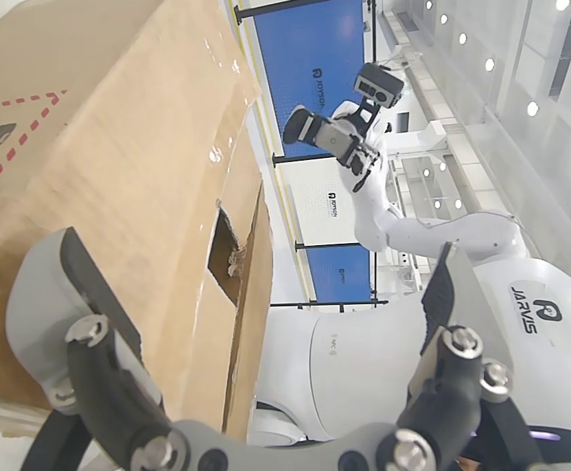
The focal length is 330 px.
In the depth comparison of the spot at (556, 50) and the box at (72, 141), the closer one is the box at (72, 141).
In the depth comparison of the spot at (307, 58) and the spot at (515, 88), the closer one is the spot at (307, 58).
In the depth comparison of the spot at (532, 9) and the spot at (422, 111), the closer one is the spot at (532, 9).
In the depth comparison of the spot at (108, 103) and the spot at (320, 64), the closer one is the spot at (108, 103).
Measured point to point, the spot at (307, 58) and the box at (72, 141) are 3.1 meters apart.
